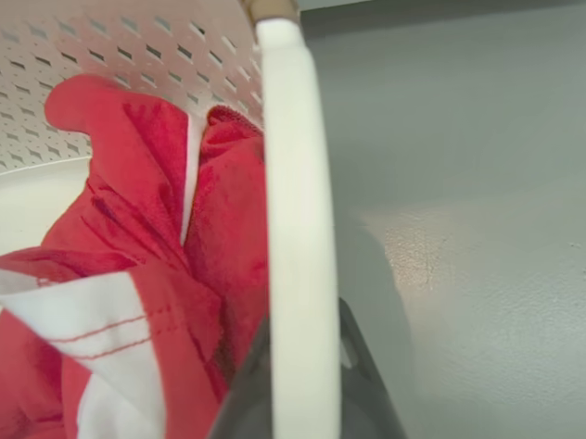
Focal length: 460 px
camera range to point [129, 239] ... 15.4cm.
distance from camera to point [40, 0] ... 18.6cm.
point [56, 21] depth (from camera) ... 19.4cm.
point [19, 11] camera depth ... 19.2cm.
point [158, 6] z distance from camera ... 17.5cm.
